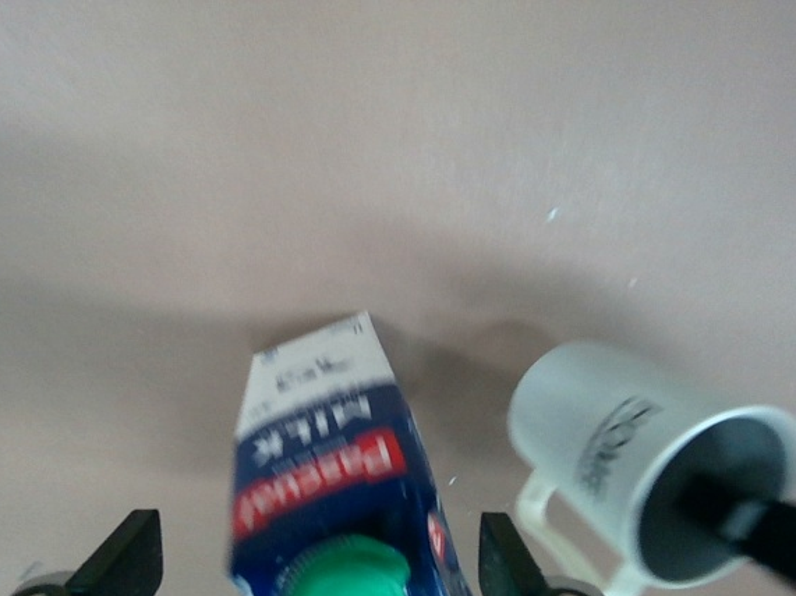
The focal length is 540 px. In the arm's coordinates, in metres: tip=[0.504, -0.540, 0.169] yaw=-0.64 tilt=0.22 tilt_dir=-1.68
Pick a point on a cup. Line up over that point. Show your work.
Cup: at (615, 432)
Where the gripper would land: (320, 544)
Gap right in the picture ~ 0.128 m
Gap up in the picture ~ 0.002 m
Picture right, in the arm's axes = (cos(yaw), sin(yaw)) = (cos(-0.64), sin(-0.64)) = (0.802, -0.597)
Picture up, in the arm's axes = (-sin(yaw), cos(yaw)) = (0.597, 0.802)
Move = gap right * picture right + gap up * picture up = 0.128 * (0.802, -0.597) + 0.002 * (0.597, 0.802) = (0.104, -0.075) m
Target = tip + move = (0.504, -0.540) + (0.104, -0.075) = (0.608, -0.615) m
Distance to move = sqrt(0.104**2 + (-0.075)**2) = 0.128 m
Lined up before the move (within 0.02 m)? 0.128 >= 0.02, so no
